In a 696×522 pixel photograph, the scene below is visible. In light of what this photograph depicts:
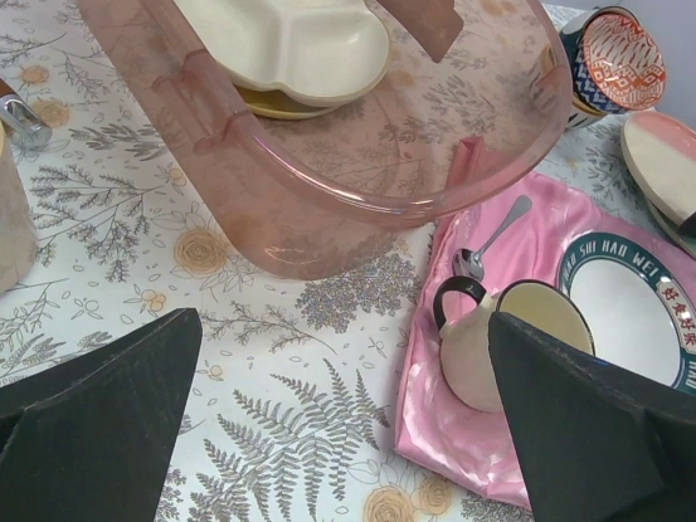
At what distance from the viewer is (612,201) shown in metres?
0.608

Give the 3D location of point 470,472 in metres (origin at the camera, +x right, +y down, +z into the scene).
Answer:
(0.088, 0.153, 0.355)

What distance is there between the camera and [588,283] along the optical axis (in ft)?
1.687

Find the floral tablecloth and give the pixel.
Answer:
(295, 434)

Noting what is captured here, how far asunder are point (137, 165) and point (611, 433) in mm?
386

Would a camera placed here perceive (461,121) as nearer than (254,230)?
No

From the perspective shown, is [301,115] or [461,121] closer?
[301,115]

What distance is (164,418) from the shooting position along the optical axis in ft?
0.401

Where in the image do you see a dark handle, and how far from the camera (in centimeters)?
(441, 302), 38.8 centimeters

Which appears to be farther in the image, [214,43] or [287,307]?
[214,43]

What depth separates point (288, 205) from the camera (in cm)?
28.2

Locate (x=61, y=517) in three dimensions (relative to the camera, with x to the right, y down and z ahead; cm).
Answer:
(-4.7, 4.2, 7.9)

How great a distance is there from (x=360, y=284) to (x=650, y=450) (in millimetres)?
350

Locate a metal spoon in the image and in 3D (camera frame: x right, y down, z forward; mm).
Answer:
(490,238), at (143, -23, 496)

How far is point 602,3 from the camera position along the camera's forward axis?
0.834 m

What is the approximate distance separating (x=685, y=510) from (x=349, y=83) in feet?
1.479

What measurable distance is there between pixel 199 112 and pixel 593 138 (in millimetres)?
579

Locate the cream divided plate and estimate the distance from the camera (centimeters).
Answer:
(282, 18), 45.3 centimeters

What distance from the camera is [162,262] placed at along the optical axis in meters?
0.362

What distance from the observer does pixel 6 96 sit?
34.5 cm

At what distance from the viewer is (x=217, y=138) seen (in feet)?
0.817

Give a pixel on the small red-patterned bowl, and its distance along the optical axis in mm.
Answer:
(616, 63), 589 mm

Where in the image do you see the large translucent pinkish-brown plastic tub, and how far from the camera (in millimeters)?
(269, 195), 283 millimeters
